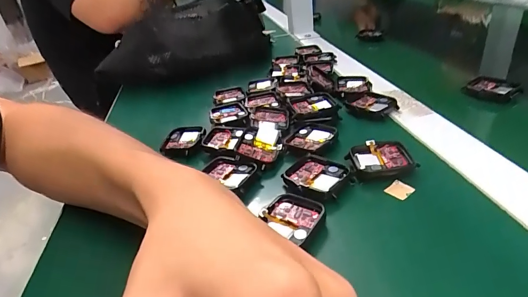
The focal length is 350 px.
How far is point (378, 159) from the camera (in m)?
0.257
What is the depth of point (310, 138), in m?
0.298
